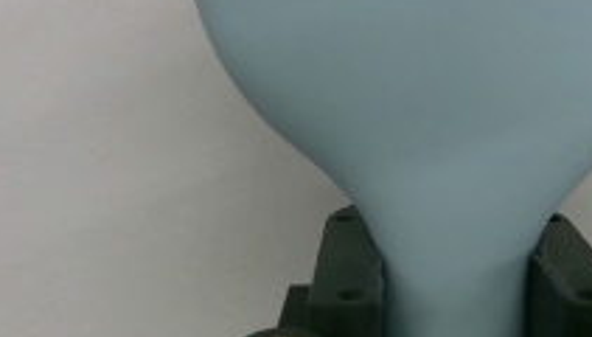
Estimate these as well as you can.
The z-distance from the camera to the spot at pixel [99, 228] is 6.0 in.
The camera sees the spot at pixel [326, 105] at a depth of 3.0 in.
Of the spot at pixel [467, 324] and the spot at pixel [147, 18], the camera is closer to the spot at pixel [467, 324].
